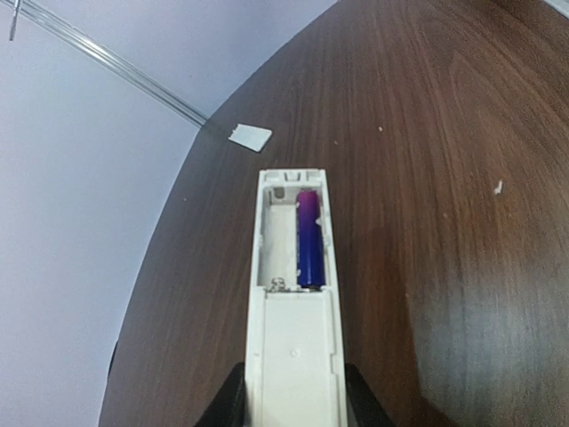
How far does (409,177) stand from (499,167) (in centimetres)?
5.1

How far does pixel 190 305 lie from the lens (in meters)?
0.285

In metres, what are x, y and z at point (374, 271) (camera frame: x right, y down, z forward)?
(0.041, 0.024, 0.144)

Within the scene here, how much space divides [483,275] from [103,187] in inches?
27.33

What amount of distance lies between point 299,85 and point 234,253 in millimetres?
227

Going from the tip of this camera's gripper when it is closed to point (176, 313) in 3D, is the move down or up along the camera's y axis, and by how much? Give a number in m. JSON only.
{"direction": "down", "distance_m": 0.048}

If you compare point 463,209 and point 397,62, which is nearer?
point 463,209

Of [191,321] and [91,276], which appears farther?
[91,276]

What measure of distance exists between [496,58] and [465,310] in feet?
0.504

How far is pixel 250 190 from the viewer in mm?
302

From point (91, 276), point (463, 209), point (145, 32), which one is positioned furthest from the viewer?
point (145, 32)

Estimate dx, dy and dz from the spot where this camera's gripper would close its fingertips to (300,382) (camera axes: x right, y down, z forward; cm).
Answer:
(0.1, -0.8, -1.7)

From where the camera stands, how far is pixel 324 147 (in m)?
0.235

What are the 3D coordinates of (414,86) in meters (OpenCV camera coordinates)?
(0.087, -0.096, 0.185)

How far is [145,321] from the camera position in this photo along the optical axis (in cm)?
38.3

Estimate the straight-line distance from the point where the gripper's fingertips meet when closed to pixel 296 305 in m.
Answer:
0.027

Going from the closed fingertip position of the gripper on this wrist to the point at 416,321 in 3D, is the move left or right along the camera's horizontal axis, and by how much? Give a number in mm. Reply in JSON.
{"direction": "right", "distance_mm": 52}

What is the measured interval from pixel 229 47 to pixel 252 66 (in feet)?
0.247

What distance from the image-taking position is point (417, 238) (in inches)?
5.27

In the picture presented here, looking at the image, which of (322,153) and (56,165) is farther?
(56,165)

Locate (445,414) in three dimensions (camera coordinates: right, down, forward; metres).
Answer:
(0.057, 0.071, 0.085)

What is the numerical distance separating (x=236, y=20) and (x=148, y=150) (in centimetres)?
38.0

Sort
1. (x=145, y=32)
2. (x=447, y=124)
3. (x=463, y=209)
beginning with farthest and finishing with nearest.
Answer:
(x=145, y=32)
(x=447, y=124)
(x=463, y=209)

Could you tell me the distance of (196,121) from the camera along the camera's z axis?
31.63 inches

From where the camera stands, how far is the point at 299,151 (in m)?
0.265

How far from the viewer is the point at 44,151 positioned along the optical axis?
19.41 inches

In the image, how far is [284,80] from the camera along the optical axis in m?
0.409
